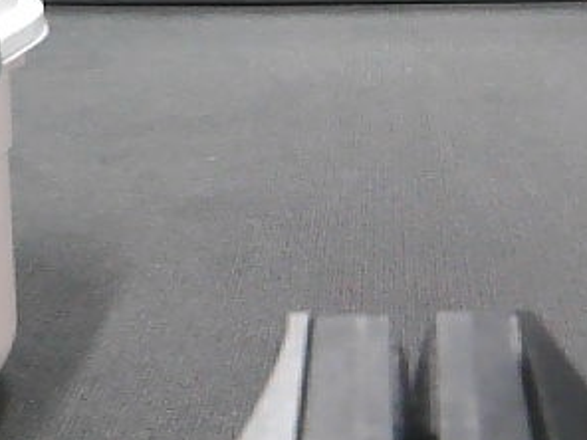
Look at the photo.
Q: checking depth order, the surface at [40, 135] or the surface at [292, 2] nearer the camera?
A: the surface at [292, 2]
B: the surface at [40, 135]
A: B
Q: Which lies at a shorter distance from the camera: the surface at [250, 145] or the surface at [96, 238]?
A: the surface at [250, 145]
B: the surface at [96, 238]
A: B
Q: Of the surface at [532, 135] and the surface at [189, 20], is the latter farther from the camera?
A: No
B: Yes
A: B
